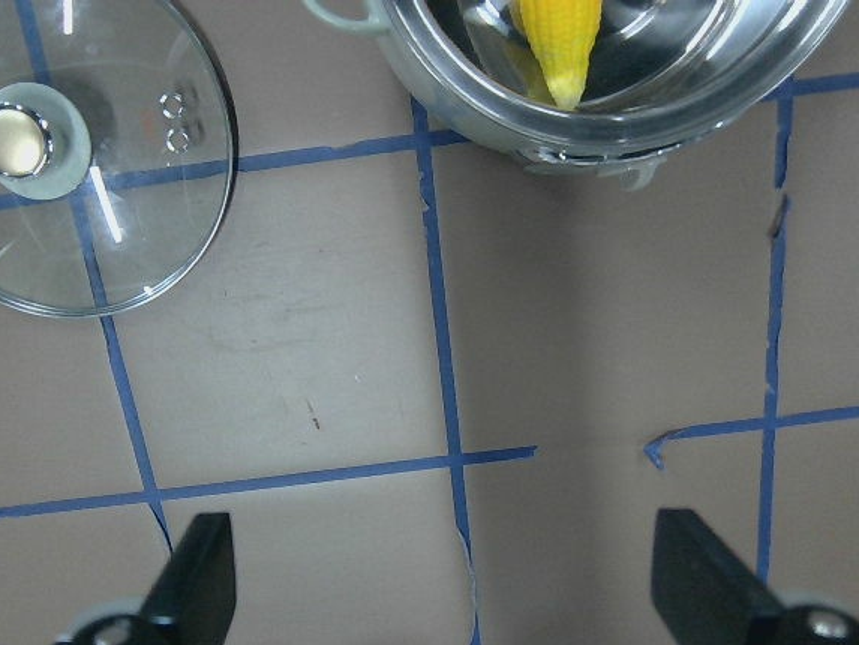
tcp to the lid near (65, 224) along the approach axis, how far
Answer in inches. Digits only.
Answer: 13.5
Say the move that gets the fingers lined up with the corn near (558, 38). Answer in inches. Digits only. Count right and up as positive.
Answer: (2.8, 6.3)
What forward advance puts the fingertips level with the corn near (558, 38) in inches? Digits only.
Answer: 10.1
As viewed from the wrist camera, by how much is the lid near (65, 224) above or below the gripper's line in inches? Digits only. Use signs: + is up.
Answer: 2.4
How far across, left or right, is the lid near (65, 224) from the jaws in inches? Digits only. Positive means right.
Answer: -9.7
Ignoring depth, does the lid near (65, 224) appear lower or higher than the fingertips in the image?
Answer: higher
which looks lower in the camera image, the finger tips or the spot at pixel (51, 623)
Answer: the spot at pixel (51, 623)
